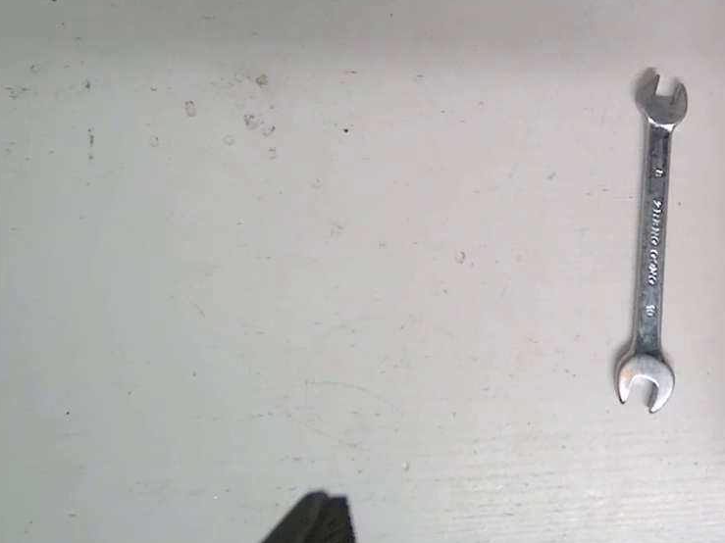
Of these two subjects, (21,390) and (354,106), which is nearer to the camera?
(354,106)

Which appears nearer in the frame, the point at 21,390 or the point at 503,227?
the point at 503,227

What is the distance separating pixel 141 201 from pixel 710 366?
226 mm

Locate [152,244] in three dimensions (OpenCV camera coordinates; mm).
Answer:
(-73, -12, 282)

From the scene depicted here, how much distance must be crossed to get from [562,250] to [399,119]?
0.260 feet

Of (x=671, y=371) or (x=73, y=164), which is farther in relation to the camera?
(x=73, y=164)

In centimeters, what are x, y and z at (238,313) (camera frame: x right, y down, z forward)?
(-4.2, 1.2, 27.9)

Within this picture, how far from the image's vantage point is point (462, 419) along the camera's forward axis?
0.268 metres

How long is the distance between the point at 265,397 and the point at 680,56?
0.661 ft

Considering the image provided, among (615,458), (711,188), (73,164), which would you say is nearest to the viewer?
(711,188)

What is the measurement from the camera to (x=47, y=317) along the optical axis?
0.293 meters

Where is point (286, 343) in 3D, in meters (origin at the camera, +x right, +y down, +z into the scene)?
(-0.024, 0.024, 0.277)

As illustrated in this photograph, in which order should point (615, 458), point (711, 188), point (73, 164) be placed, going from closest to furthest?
point (711, 188)
point (615, 458)
point (73, 164)

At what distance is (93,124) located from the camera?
28.0 centimetres

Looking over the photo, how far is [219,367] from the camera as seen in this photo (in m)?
0.283

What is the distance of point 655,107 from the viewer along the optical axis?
23.3 centimetres

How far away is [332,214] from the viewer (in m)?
0.267

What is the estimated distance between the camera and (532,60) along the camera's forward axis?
243mm

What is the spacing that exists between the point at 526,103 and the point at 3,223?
19.5 cm

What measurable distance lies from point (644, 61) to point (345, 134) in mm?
119

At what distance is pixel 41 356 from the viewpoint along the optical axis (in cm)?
29.5

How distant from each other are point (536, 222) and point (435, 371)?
66 millimetres

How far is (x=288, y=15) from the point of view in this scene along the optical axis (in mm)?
260
